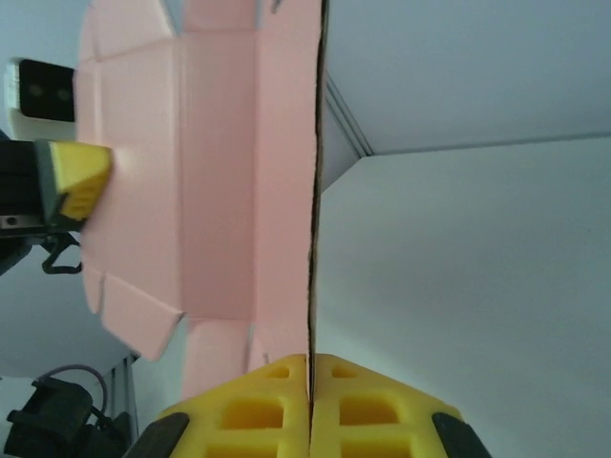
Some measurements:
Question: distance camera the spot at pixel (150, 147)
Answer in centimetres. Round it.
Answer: Roughly 22 centimetres from the viewpoint.

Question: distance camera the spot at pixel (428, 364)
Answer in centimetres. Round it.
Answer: Roughly 37 centimetres from the viewpoint.

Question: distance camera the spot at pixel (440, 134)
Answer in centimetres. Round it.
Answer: Roughly 77 centimetres from the viewpoint.

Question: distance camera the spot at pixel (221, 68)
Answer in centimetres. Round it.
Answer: Roughly 19 centimetres from the viewpoint.

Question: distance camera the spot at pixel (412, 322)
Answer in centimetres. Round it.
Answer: Roughly 42 centimetres from the viewpoint.

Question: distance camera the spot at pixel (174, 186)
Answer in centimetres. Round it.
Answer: Roughly 21 centimetres from the viewpoint.

